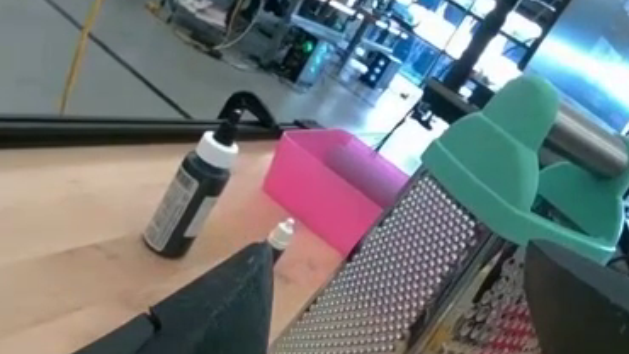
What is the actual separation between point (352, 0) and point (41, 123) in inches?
177.82

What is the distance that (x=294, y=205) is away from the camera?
0.583 metres

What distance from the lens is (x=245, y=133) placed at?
699mm

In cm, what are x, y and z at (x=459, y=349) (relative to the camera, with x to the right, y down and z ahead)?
(7.4, 8.7, 27.7)

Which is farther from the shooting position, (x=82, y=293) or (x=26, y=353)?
(x=82, y=293)

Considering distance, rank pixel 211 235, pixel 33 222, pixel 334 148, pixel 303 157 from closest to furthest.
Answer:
pixel 33 222 < pixel 211 235 < pixel 303 157 < pixel 334 148

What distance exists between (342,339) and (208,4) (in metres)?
4.770

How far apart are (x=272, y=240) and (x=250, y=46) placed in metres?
4.510

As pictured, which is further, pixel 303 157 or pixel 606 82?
pixel 606 82

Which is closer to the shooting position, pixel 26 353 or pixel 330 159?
pixel 26 353

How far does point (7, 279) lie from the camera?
0.317 meters

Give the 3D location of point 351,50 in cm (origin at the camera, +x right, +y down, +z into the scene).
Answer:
(32.3, -110.6, 477.6)

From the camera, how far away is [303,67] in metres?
4.831

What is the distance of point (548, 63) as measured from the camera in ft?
3.526

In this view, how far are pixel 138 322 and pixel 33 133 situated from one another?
16.17 inches

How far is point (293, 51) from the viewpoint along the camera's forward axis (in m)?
4.786

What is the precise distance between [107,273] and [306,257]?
204 mm

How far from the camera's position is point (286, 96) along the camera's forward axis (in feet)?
13.542

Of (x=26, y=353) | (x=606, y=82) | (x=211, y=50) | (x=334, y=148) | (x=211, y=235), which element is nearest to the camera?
(x=26, y=353)

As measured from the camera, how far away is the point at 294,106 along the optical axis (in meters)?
3.996

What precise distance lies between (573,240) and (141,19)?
4.411 metres

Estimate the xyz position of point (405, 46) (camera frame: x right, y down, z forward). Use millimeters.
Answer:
(789, -1125, 4703)

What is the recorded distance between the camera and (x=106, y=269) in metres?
0.367
